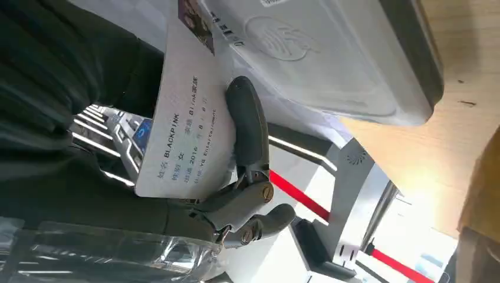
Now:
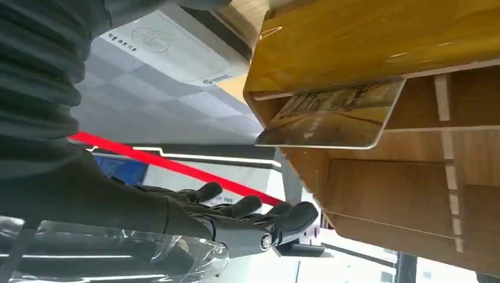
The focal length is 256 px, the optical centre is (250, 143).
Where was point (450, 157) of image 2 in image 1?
out of view
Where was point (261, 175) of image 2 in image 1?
[306, 168]
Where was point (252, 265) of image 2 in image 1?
[271, 250]
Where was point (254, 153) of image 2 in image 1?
[307, 144]
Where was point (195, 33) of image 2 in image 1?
[379, 54]
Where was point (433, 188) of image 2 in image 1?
out of view
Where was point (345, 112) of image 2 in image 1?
out of view
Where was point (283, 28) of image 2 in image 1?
out of view
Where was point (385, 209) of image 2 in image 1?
out of view
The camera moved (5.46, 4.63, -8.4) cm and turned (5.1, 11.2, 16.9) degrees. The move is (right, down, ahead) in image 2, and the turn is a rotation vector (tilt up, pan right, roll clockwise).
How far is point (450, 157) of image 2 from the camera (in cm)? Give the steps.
Match in image 1: out of view, so can't triangulate
Depth by eye ≈ 12.3 cm
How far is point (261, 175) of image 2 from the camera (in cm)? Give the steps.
Match in image 1: (306, 168)
Lens distortion: small
Corrected for the turn = (306, 168) rotated by (-5.1, -11.2, -16.9) degrees = (264, 180)
Parallax in y = 180 − 175 = 5 px, too small to triangulate
Depth by eye ≈ 323.9 cm
